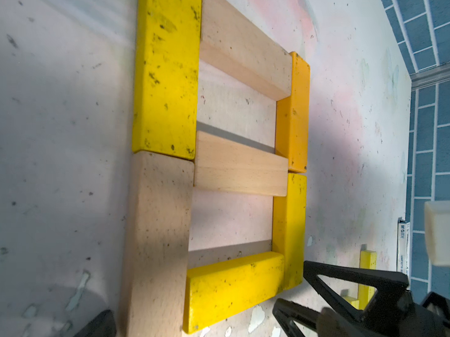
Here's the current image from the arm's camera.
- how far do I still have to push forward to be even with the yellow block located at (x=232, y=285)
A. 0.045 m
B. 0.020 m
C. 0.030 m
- C
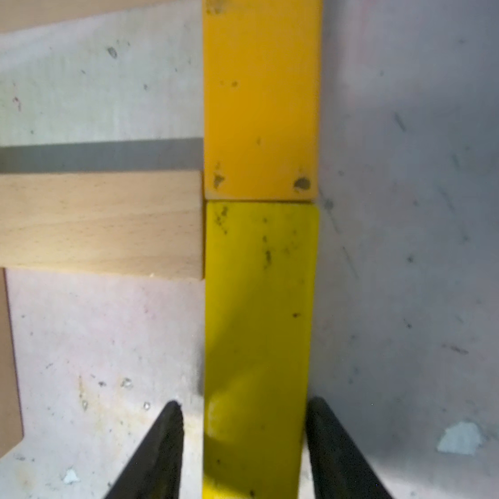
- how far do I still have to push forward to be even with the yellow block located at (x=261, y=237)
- 0.006 m
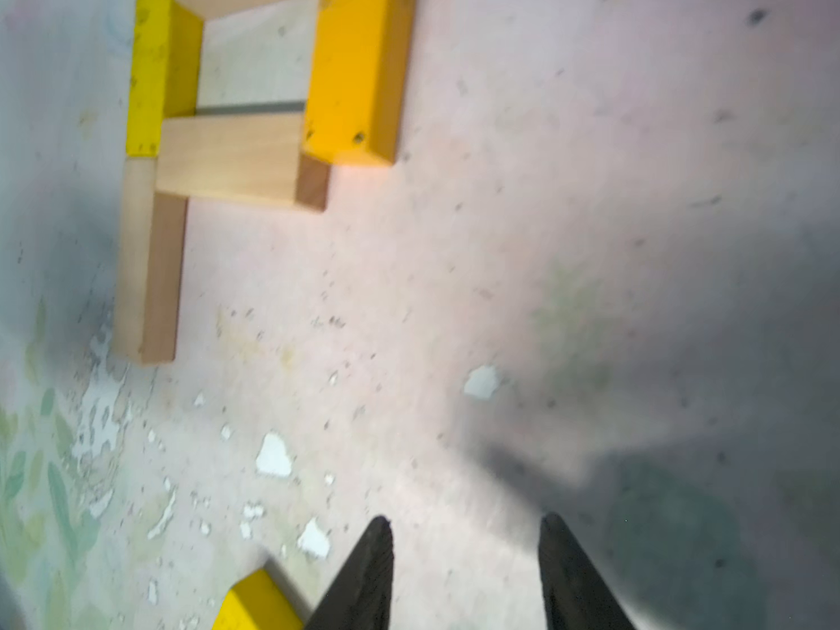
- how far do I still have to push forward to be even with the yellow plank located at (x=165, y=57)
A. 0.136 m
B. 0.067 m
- A
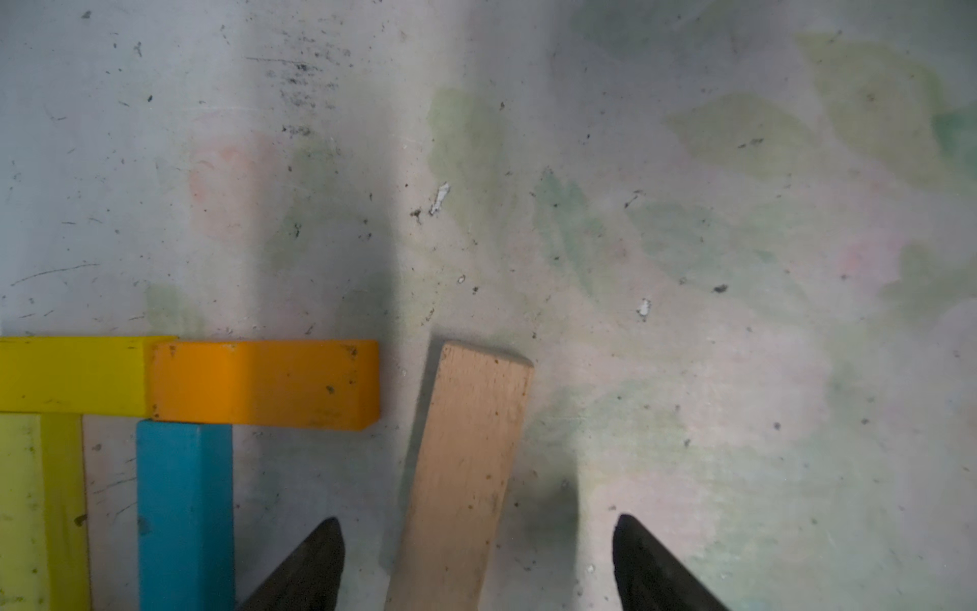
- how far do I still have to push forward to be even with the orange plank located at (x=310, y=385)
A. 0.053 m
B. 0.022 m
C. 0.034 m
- C
